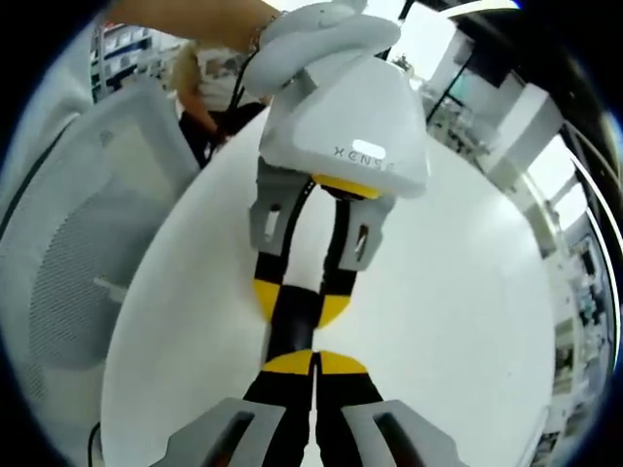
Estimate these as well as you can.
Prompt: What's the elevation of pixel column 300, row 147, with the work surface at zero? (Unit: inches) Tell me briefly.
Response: Its height is 6.3 in.

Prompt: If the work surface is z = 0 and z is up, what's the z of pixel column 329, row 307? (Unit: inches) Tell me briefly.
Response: It's 1.5 in up.

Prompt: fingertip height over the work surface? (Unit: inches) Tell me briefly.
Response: I'd estimate 2.5 in.

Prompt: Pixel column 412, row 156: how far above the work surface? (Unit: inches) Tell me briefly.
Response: It's 6.6 in up.

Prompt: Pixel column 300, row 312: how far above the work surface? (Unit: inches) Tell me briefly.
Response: Its height is 0.6 in.

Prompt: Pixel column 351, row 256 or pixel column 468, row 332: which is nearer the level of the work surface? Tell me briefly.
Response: Pixel column 468, row 332 is lower.

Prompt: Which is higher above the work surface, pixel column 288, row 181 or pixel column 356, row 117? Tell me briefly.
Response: Pixel column 356, row 117 is higher.

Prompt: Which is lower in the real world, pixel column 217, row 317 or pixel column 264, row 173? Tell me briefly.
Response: Pixel column 217, row 317 is lower.

